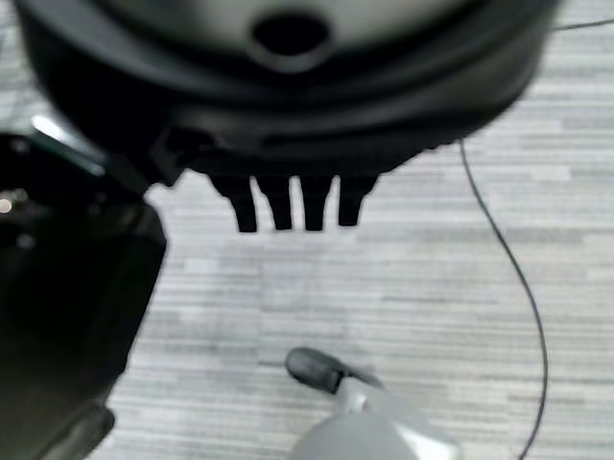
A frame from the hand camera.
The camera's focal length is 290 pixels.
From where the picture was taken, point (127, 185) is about 7.4 centimeters away.
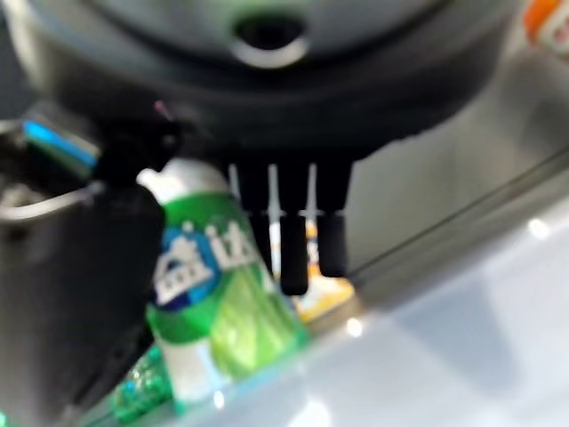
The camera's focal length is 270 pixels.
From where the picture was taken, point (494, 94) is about 28.2 centimeters away.
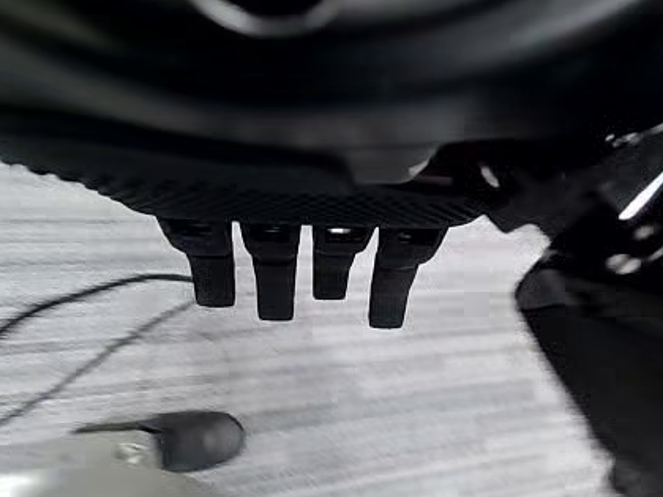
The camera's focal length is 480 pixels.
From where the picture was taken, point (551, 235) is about 9.0 centimeters away.
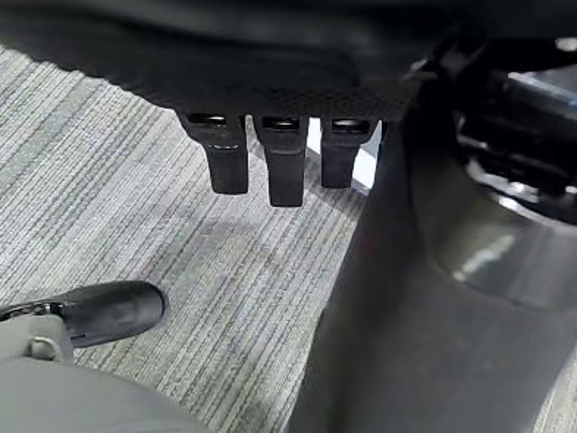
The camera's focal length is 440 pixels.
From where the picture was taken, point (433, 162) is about 7.9 centimeters away.
